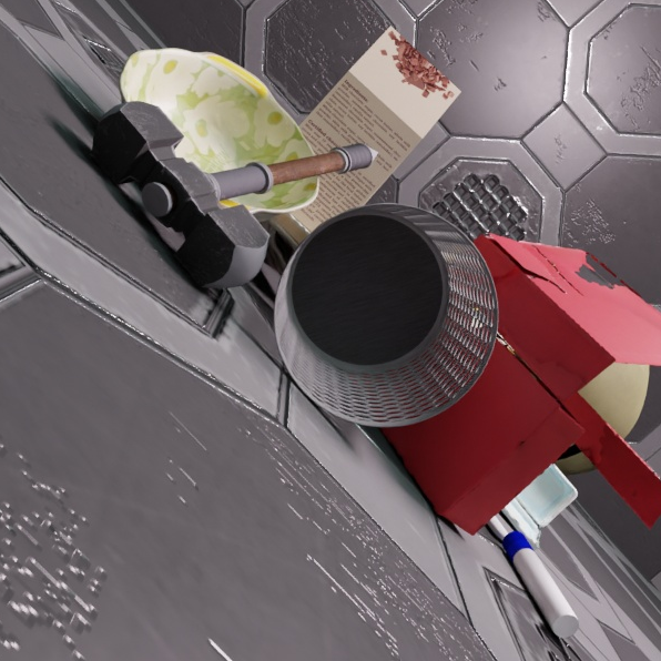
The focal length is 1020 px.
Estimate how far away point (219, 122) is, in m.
0.829
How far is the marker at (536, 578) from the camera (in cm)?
90.0
